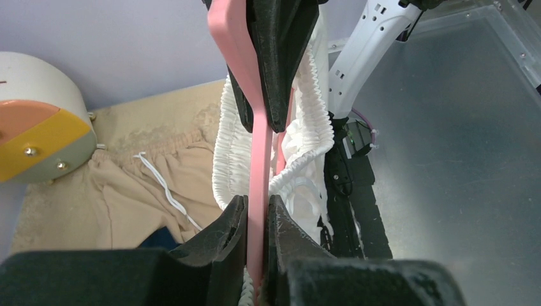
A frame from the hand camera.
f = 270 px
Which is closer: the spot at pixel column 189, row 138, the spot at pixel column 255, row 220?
spot at pixel column 255, row 220

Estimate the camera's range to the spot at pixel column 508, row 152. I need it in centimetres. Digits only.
53.8

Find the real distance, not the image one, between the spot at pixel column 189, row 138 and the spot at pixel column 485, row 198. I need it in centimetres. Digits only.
63.0

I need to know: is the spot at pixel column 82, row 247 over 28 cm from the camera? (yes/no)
yes

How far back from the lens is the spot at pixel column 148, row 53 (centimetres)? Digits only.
68.1

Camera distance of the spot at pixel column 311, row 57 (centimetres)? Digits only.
18.0

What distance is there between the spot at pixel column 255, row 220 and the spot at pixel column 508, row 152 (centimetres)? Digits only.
63.5

